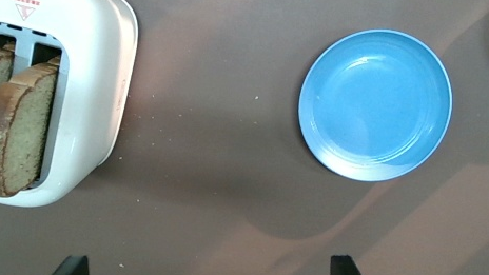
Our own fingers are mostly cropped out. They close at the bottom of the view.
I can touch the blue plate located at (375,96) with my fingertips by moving 0.194 metres right, 0.045 metres up and 0.386 metres forward.
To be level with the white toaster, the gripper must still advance 0.206 metres.
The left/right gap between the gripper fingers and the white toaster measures 0.151 metres left.
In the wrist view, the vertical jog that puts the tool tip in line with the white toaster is 0.127 metres up.
